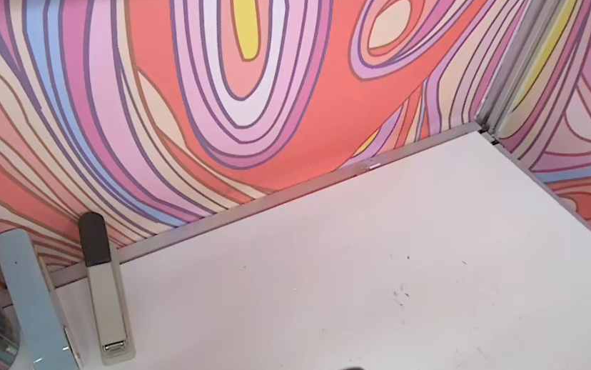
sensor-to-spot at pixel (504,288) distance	602 mm
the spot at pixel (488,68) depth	785 mm
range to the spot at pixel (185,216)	616 mm
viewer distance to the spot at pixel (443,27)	685 mm
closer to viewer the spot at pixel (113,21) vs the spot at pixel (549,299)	the spot at pixel (113,21)
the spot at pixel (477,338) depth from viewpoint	543 mm
